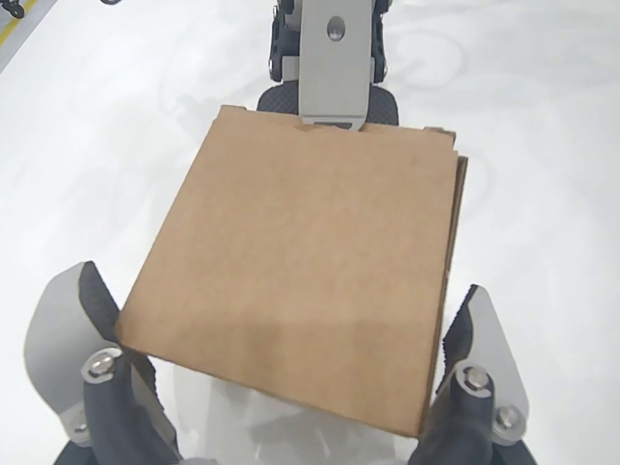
> Does the carton located at [296, 260] have a width larger than 3.7 centimetres?
A. Yes
B. No
A
> For this image, determine the depth of the carton located at [296, 260].
A. 9.8 centimetres
B. 21.5 centimetres
A
